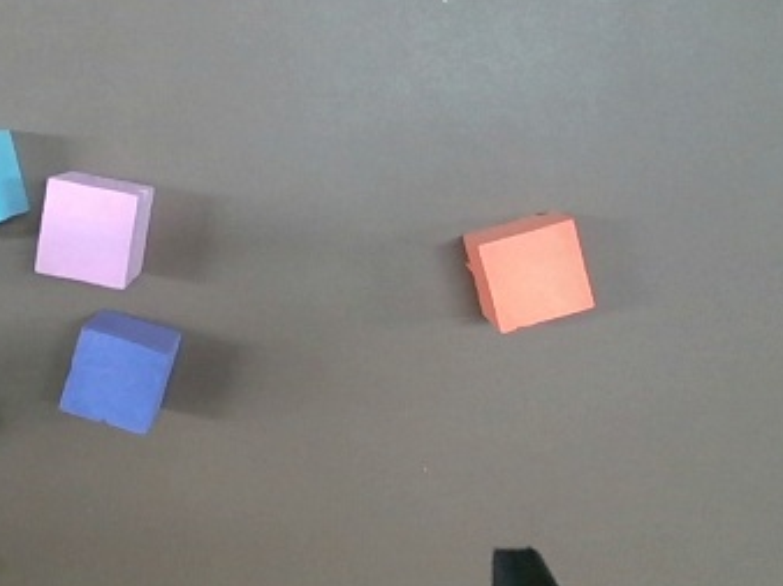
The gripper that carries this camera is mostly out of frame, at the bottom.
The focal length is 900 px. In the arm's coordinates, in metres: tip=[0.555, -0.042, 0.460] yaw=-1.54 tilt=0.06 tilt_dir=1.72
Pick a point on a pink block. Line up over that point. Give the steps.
Pink block: pixel (93, 232)
Spot straight below the gripper: (307, 241)
Error right in the picture ≈ -0.134 m
Error up in the picture ≈ 0.014 m
Picture right, in the arm's axes = (cos(yaw), sin(yaw)) = (cos(-1.54), sin(-1.54)) = (0.031, -1.000)
Picture up, in the arm's axes = (-sin(yaw), cos(yaw)) = (1.000, 0.031)
Move = error right × picture right + error up × picture up = -0.134 × (0.031, -1.000) + 0.014 × (1.000, 0.031) = (0.010, 0.134) m
New position = tip + move = (0.555, -0.042) + (0.010, 0.134) = (0.565, 0.092) m
Distance to move = √(0.010² + 0.134²) = 0.134 m
Lined up already (within 0.02 m)? 0.134 ≥ 0.02, so no
